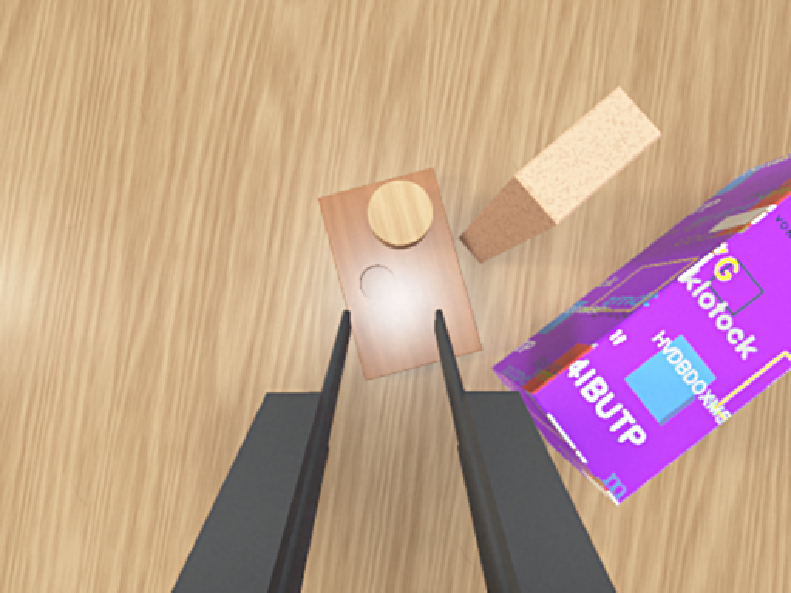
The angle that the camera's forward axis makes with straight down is 2 degrees.
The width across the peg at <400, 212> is 1 inch.
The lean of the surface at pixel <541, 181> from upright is 90 degrees.
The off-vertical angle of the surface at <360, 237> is 90 degrees.
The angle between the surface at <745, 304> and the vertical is 90 degrees.
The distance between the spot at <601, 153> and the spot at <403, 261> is 4 inches.
